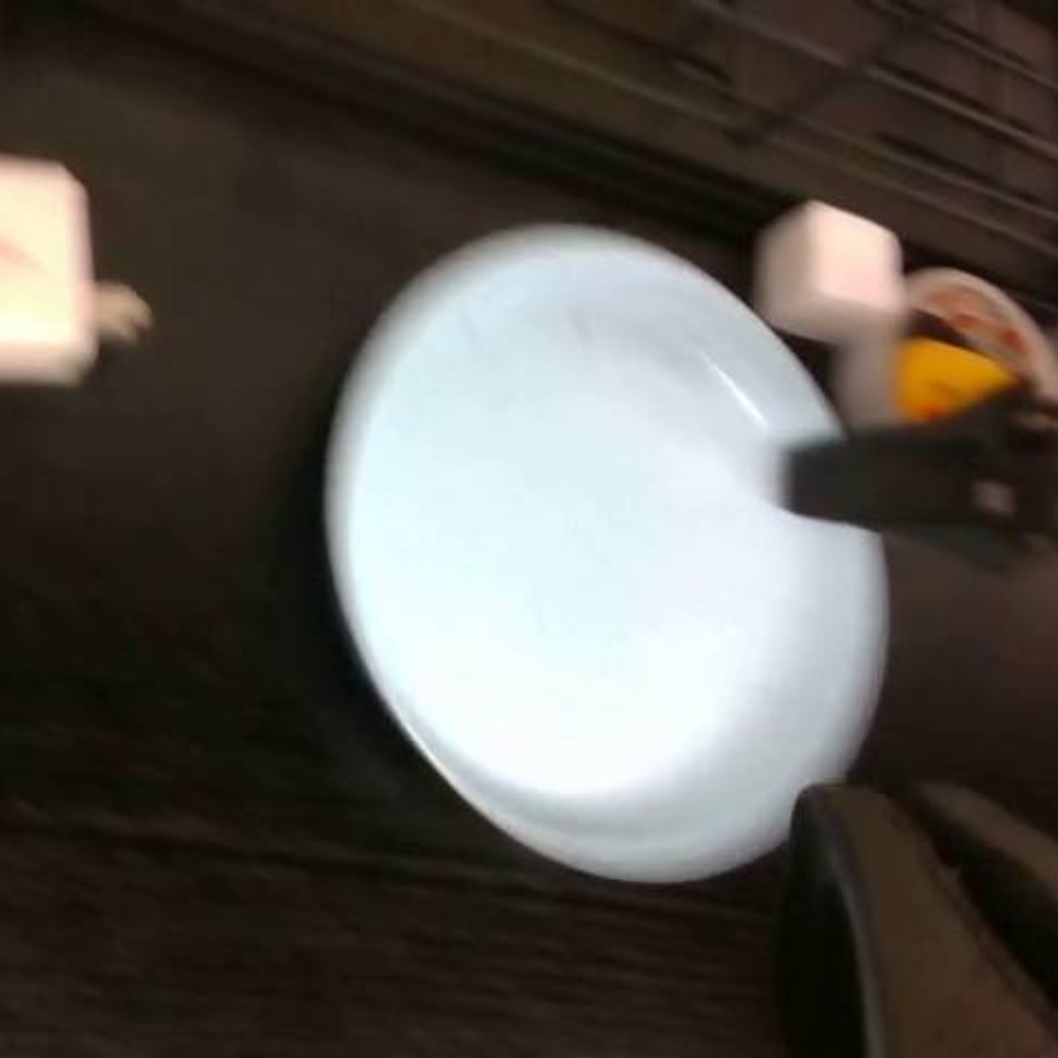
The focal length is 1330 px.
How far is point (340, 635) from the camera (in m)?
0.361
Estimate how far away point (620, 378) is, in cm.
43.1
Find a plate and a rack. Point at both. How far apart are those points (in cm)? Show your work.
Plate: pixel (620, 649), depth ≈ 40.3 cm
Rack: pixel (924, 115), depth ≈ 51.9 cm
Gap across the image ≈ 24.1 cm
Depth gap = 51.9 - 40.3 = 11.6 cm
Distance = √(gap across the image² + depth gap²) = √(24.1² + 11.6²) = 26.7 cm
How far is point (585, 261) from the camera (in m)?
0.417
